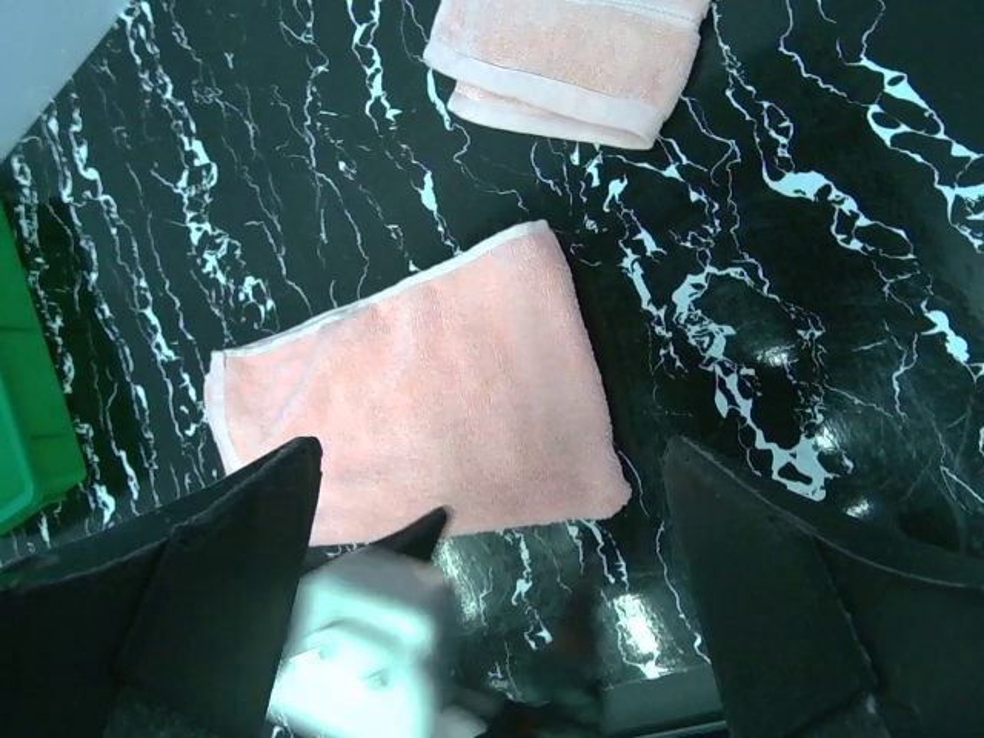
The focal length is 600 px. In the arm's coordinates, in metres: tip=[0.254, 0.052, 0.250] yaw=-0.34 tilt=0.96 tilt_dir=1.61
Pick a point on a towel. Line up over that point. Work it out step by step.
Towel: at (578, 69)
Where the gripper would land: (681, 405)
Error right in the picture ≈ -0.055 m
Error up in the picture ≈ 0.203 m
Picture right, in the arm's axes = (cos(yaw), sin(yaw)) = (cos(-0.34), sin(-0.34)) = (0.943, -0.333)
Picture up, in the arm's axes = (-sin(yaw), cos(yaw)) = (0.333, 0.943)
Move = error right × picture right + error up × picture up = -0.055 × (0.943, -0.333) + 0.203 × (0.333, 0.943) = (0.016, 0.210) m
Goal = tip + move = (0.254, 0.052) + (0.016, 0.210) = (0.270, 0.262) m
Distance to move = √(0.016² + 0.210²) = 0.211 m
Lined up before the move (within 0.02 m)? 0.211 ≥ 0.02, so no
